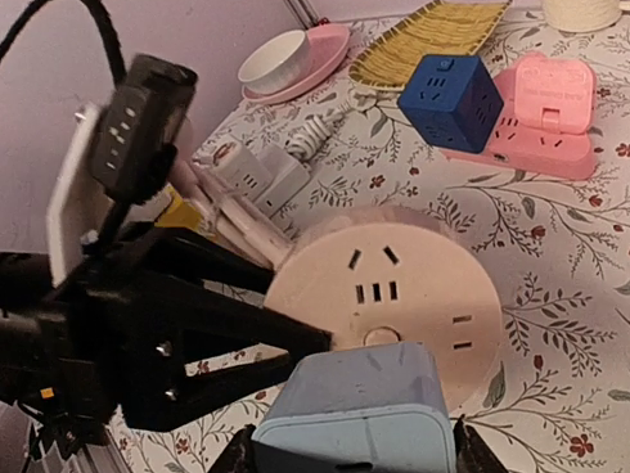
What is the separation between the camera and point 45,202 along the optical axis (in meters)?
0.622

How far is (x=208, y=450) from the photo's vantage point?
1.106 feet

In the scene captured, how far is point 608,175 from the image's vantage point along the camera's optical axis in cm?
28.9

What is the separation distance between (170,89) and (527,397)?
0.254 m

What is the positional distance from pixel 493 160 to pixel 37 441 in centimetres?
65.0

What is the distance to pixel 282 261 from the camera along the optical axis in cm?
18.0

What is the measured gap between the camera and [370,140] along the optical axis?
1.548 feet

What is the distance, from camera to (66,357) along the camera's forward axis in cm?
13.4

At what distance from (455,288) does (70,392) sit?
0.154m

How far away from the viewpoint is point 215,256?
0.640 ft

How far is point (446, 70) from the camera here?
1.046ft

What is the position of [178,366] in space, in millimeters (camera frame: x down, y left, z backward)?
(51, 54, -161)

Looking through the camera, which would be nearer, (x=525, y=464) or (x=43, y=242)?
(x=525, y=464)

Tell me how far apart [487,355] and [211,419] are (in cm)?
26.9

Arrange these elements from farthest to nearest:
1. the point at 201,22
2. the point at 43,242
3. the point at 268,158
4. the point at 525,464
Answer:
the point at 201,22, the point at 43,242, the point at 268,158, the point at 525,464

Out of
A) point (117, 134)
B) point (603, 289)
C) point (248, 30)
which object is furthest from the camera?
point (248, 30)

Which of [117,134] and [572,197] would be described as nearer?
[117,134]

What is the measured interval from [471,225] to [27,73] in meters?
0.650

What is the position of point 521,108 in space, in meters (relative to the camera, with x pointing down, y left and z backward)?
(-0.101, -0.161, -0.307)

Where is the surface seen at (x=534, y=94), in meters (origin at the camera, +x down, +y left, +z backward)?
(-0.109, -0.167, -0.295)

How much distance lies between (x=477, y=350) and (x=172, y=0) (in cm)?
73.4

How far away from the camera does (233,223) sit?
0.186 meters

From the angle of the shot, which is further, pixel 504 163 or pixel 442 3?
pixel 442 3
